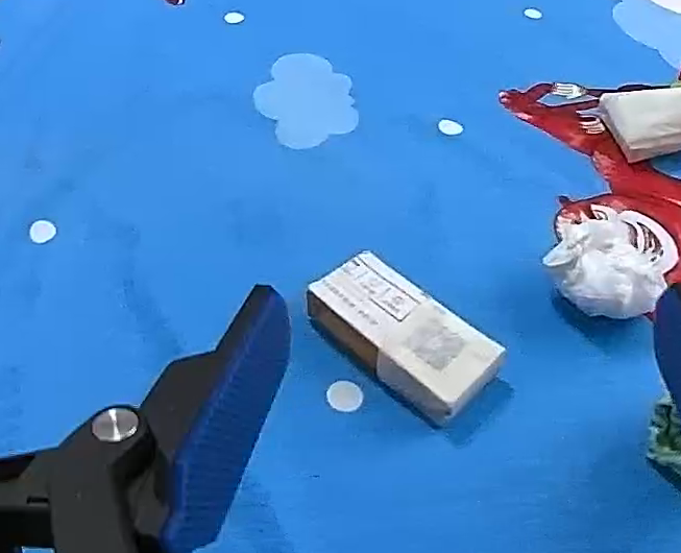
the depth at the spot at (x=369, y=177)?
30 centimeters

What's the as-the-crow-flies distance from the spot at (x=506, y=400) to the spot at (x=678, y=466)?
7 centimeters

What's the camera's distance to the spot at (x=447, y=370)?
21 centimeters

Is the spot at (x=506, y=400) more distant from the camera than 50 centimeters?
no

